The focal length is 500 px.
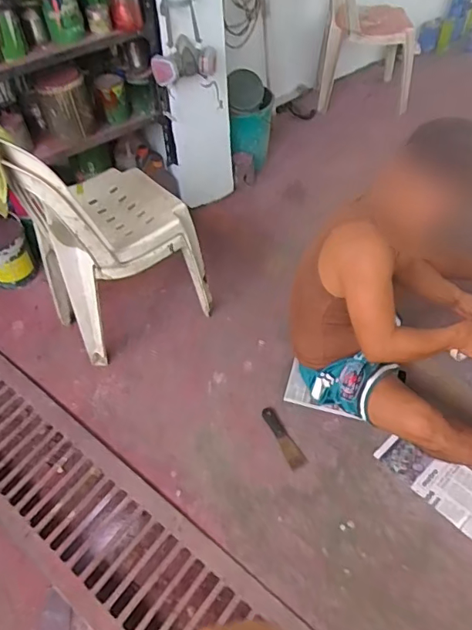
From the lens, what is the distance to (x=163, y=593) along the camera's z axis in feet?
4.132

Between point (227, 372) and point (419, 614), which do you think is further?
point (227, 372)

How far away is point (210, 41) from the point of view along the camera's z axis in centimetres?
178.3

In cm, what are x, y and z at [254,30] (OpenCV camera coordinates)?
(8.9, -138.9, 245.7)

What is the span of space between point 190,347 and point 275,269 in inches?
17.33

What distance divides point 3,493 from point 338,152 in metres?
2.067

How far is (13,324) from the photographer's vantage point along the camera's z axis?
1.864 metres

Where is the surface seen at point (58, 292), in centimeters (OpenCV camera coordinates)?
(-58.1, -7.4, 164.2)

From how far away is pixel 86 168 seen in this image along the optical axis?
7.087 feet

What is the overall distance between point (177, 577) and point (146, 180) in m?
1.125

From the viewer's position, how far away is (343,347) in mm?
1403

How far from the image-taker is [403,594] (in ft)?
3.893

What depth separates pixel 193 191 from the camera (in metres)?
2.211

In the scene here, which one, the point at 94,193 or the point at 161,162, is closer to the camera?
the point at 94,193

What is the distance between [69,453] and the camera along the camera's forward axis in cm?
151.3

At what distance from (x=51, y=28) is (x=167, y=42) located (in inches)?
14.88

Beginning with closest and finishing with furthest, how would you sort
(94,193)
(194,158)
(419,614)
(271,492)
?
1. (419,614)
2. (271,492)
3. (94,193)
4. (194,158)

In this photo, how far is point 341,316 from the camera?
132.4 centimetres

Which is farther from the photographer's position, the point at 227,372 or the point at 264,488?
the point at 227,372

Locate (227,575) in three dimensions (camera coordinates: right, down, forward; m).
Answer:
(-0.020, 0.656, 1.266)

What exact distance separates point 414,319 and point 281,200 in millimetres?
1002

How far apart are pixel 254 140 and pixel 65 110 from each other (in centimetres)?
88.4

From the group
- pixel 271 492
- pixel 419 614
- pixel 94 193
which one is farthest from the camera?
pixel 94 193
